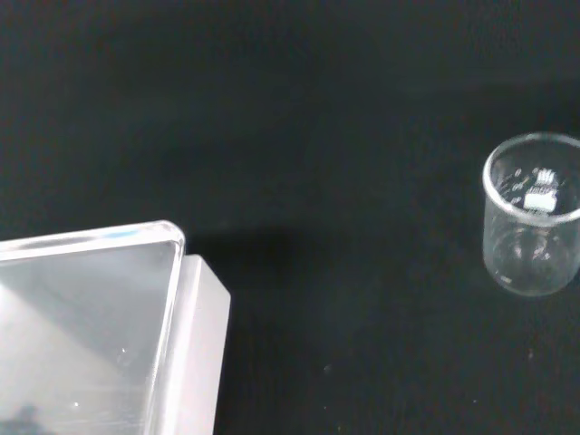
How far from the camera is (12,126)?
513 mm

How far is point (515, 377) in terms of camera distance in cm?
28.3

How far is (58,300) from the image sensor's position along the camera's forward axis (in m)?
0.283

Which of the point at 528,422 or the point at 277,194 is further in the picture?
the point at 277,194

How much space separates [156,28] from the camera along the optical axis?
1.813ft

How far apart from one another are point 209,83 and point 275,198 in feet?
0.499

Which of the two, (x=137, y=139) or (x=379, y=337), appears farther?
(x=137, y=139)

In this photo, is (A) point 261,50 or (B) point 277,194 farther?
(A) point 261,50

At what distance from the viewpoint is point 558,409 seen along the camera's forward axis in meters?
0.270

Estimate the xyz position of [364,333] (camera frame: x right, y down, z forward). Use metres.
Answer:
(0.041, 0.065, 0.315)

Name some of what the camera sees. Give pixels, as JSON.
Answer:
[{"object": "beaker", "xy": [532, 215]}]

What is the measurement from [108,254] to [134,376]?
72mm

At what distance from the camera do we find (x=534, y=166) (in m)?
0.281

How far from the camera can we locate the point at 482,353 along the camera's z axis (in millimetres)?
294

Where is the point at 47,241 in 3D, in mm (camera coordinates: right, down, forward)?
(-133, 13, 304)

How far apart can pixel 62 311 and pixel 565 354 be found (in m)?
0.254

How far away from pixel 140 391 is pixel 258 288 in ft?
0.391

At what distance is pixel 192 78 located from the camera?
493mm
